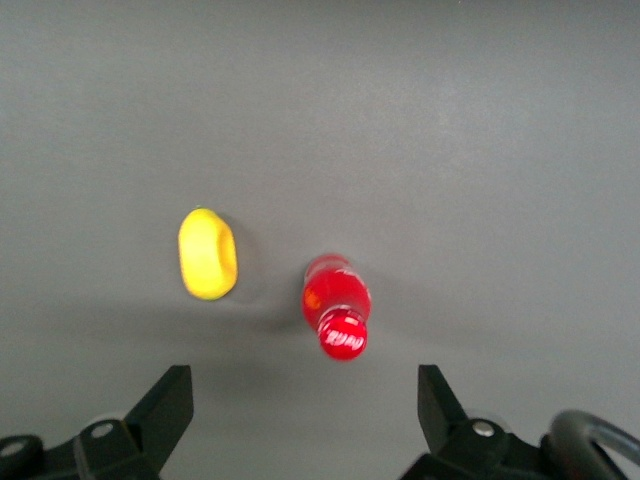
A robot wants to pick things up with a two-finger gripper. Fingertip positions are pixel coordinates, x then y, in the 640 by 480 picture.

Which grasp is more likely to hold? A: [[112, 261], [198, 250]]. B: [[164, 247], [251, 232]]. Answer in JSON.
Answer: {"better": "B", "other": "finger_hits_object"}

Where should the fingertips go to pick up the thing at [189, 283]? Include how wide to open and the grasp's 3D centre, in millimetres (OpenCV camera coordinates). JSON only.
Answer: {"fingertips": [[178, 257], [242, 248]], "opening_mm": 59, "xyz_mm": [-105, 12, 354]}

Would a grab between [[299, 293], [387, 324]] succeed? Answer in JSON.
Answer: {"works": true}

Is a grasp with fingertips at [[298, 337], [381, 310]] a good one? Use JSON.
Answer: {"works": true}

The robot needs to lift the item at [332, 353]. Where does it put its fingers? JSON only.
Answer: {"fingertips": [[312, 270], [370, 372]]}

